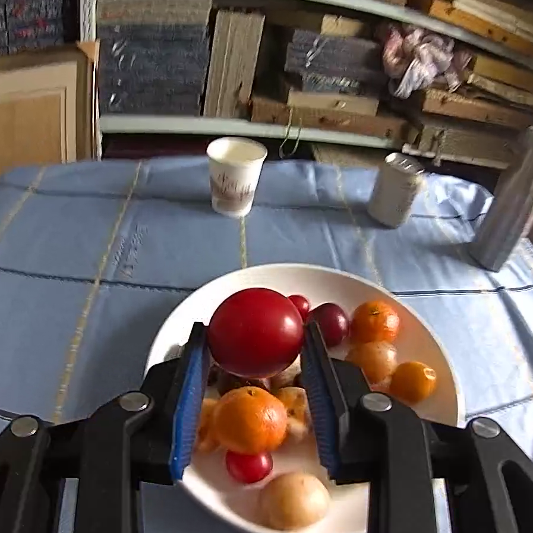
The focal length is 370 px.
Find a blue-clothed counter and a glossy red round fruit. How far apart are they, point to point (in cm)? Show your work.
Blue-clothed counter: at (22, 268), depth ≈ 35.1 cm
Glossy red round fruit: at (256, 340), depth ≈ 11.1 cm
Offset across the image ≈ 26.1 cm
Depth offset = 35.1 - 11.1 = 24.0 cm
Total distance = √(offset across the image² + depth offset²) = √(26.1² + 24.0²) = 35.5 cm
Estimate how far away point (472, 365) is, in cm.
32.1
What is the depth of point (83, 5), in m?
0.93
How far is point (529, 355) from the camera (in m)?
0.33
